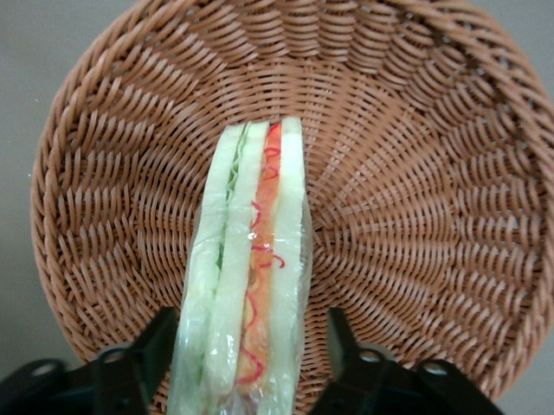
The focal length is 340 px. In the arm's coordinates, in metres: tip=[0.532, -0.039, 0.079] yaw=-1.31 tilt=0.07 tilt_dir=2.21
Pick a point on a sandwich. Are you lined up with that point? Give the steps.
Sandwich: pixel (251, 286)
Going straight down, the gripper lands at: (254, 319)
Error right in the picture ≈ 0.002 m
Error up in the picture ≈ 0.026 m
Picture right, in the arm's axes = (cos(yaw), sin(yaw)) = (cos(-1.31), sin(-1.31)) = (0.258, -0.966)
Picture up, in the arm's axes = (-sin(yaw), cos(yaw)) = (0.966, 0.258)
Move = error right × picture right + error up × picture up = 0.002 × (0.258, -0.966) + 0.026 × (0.966, 0.258) = (0.026, 0.005) m
Target = tip + move = (0.532, -0.039) + (0.026, 0.005) = (0.558, -0.034) m
Distance to move = √(0.026² + 0.005²) = 0.026 m
Lined up (within 0.02 m)? 0.026 ≥ 0.02, so no
